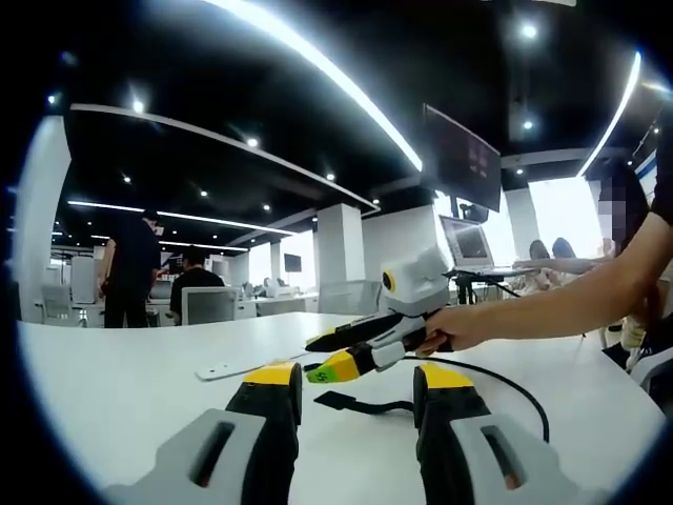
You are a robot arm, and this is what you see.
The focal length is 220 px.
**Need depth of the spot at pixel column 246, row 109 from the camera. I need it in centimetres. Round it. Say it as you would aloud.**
one hundred ninety-three centimetres

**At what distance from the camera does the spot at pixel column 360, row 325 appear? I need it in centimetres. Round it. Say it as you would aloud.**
twenty-eight centimetres

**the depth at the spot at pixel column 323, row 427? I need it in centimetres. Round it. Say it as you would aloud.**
eighteen centimetres

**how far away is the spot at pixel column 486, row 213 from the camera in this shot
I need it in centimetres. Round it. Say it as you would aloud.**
one hundred forty-one centimetres

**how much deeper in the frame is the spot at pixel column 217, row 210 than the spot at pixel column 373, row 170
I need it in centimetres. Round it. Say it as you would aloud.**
sixty-eight centimetres

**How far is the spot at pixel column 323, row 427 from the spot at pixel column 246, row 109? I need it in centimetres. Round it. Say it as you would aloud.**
two hundred eighty-five centimetres

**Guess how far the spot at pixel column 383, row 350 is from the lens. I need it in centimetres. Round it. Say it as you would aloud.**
twenty-one centimetres

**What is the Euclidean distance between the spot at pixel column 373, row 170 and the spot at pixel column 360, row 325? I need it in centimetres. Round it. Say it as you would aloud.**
three hundred seventy-seven centimetres

